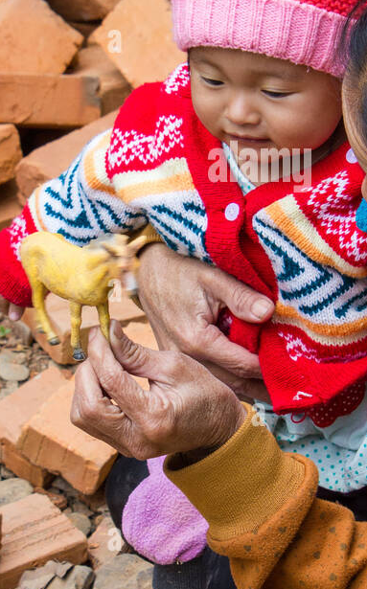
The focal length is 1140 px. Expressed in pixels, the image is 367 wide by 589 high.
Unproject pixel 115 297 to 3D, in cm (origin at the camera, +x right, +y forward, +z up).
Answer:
(-18, 299, -1)

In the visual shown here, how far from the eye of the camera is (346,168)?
1974 mm

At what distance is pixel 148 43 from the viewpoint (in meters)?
3.83

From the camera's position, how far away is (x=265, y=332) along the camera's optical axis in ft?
7.30

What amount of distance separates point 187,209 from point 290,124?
13.9 inches

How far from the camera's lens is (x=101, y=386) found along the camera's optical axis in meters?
1.72

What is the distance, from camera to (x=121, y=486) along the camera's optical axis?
256 centimetres

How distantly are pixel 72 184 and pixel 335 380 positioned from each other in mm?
686

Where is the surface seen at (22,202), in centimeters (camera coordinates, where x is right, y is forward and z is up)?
(-50, 359, 29)

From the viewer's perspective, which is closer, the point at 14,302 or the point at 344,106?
the point at 344,106

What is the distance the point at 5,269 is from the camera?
2.40 meters

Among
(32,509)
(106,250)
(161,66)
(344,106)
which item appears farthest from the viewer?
(161,66)

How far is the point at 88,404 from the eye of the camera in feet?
5.64

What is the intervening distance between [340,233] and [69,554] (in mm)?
1227

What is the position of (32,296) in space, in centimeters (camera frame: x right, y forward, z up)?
(-32, 242, 0)

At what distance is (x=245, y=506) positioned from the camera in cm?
165

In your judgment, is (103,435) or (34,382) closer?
(103,435)

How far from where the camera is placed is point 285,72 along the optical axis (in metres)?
1.92

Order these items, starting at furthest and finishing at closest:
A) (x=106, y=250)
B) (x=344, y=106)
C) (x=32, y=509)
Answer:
(x=32, y=509) → (x=106, y=250) → (x=344, y=106)

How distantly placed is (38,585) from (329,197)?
4.20 feet

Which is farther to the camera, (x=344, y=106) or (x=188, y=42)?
(x=188, y=42)

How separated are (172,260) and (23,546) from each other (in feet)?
2.80

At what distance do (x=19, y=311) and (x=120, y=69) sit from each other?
1.61 meters
